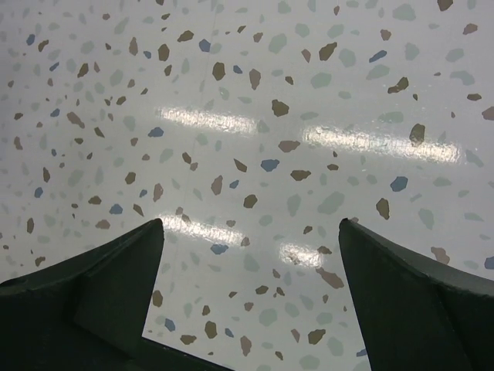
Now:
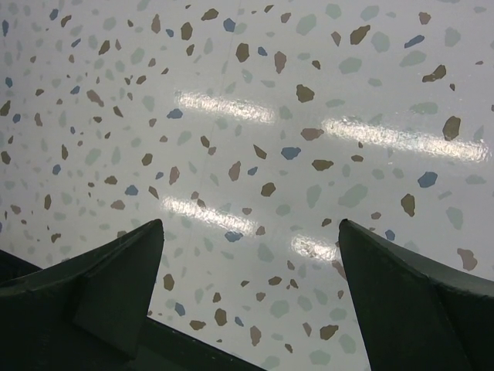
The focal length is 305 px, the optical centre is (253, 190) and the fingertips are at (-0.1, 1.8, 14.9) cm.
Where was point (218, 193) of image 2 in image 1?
[201, 207]
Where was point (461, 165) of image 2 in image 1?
[429, 168]
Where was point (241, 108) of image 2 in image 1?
[220, 125]
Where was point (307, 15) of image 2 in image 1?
[278, 34]
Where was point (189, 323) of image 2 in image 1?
[180, 338]
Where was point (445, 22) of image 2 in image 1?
[404, 38]
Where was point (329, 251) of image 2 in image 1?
[312, 257]
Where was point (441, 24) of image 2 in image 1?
[400, 40]
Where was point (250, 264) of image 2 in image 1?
[237, 275]
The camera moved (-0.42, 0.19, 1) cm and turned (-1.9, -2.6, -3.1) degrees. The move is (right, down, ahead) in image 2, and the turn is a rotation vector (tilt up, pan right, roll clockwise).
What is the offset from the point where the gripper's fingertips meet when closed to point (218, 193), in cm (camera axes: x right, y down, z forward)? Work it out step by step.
Match in image 1: (201, 207)
Lens distortion: small
Corrected for the turn = (201, 207) rotated by (1.9, 2.6, 3.1) degrees = (215, 194)
Disparity in x = 215 - 218 = -3 px, too small to triangulate
Depth by eye ≈ 31.7 cm
Right of the camera = (x - centre x) · depth / focal length = (218 - 253) · 31.7 / 305 = -3.6 cm
Down from the camera = (y - centre y) · depth / focal length = (193 - 190) · 31.7 / 305 = 0.3 cm
From the fingertips = (right, down, depth) - fingertips = (-3.6, 0.3, 31.7) - (-0.1, 1.8, 14.9) = (-3.5, -1.5, 16.8) cm
Would the fingertips close on that exact spot? no
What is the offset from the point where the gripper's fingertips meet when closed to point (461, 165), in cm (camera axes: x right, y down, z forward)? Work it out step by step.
Match in image 1: (429, 168)
Lens distortion: small, but there's too little parallax to triangulate reliably
Depth by eye ≈ 24.7 cm
Right of the camera ≈ 17.2 cm
Down from the camera ≈ -2.1 cm
From the fingertips = (right, down, depth) - fingertips = (17.2, -2.1, 24.7) - (-0.1, 1.8, 14.9) = (17.3, -3.9, 9.8) cm
Would the fingertips close on that exact spot? no
